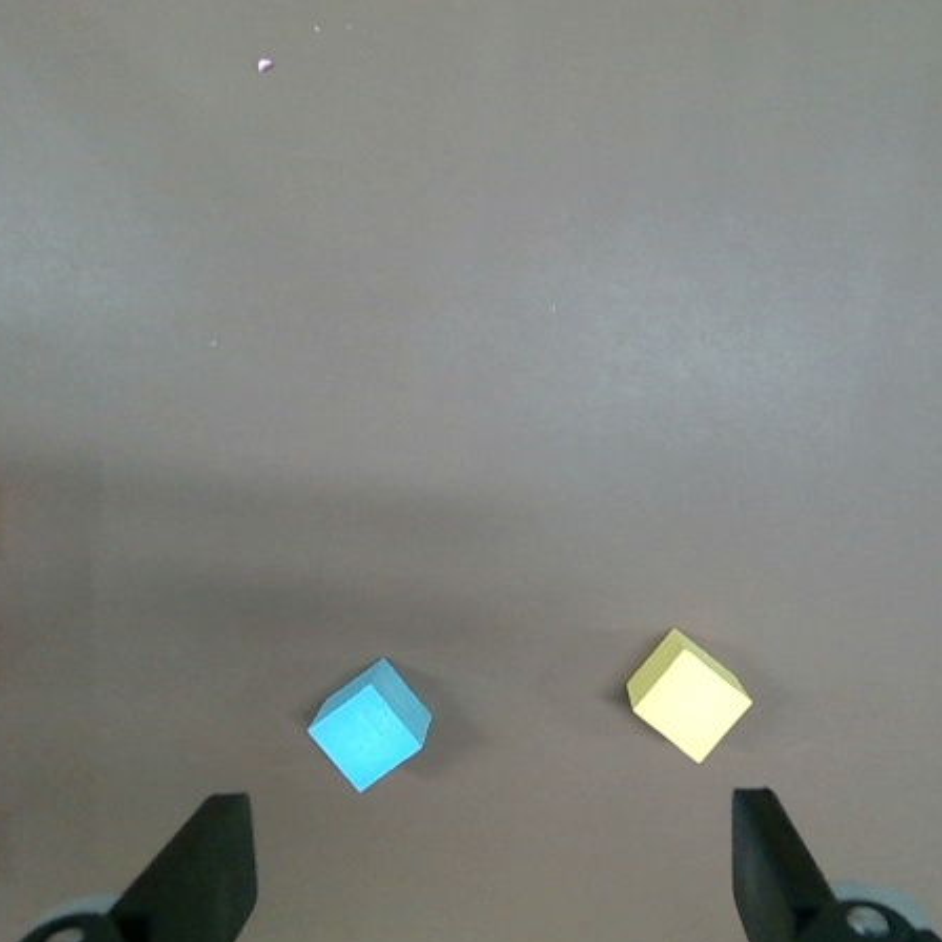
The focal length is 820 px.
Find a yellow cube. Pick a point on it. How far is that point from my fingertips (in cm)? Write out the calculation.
Where the fingertips would meet: at (496, 800), depth ~ 16.4 cm
Yellow cube: at (686, 694), depth ~ 57.3 cm
Forward = object depth - fingertip depth = 57.3 - 16.4 = 40.9 cm
Right of the fingertips ~ 10.7 cm
Down from the fingertips ~ 7.5 cm
Straight-line distance = sqrt(forward**2 + right**2 + down**2) = sqrt(40.9**2 + 10.7**2 + 7.5**2) = 42.9 cm
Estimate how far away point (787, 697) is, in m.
0.63
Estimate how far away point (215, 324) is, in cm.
60.4
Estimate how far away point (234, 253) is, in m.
0.60
